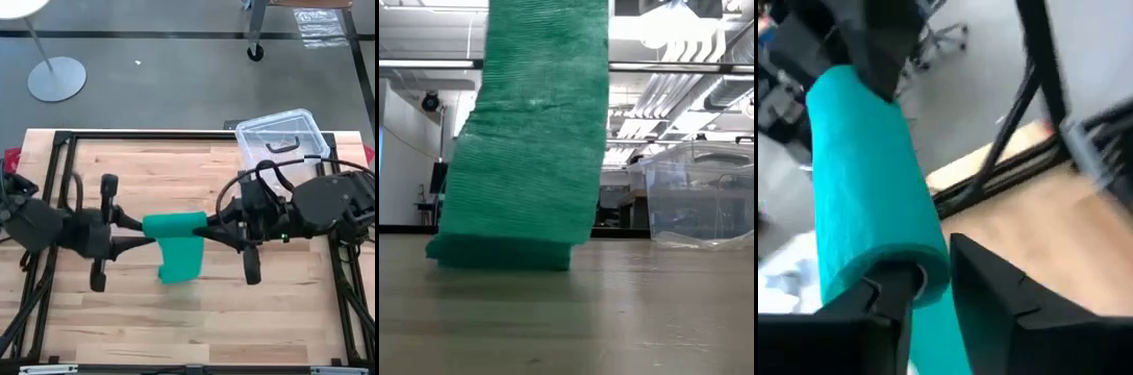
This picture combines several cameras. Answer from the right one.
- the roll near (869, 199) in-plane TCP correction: Left by 2 cm, up by 2 cm.
